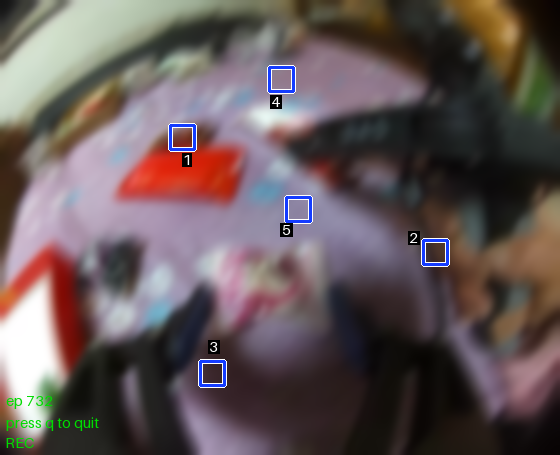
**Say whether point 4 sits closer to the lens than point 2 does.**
Nope

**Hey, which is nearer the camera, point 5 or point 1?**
Point 5

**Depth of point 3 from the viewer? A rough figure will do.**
98mm

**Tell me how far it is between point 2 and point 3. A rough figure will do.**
171mm

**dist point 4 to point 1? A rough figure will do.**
206mm

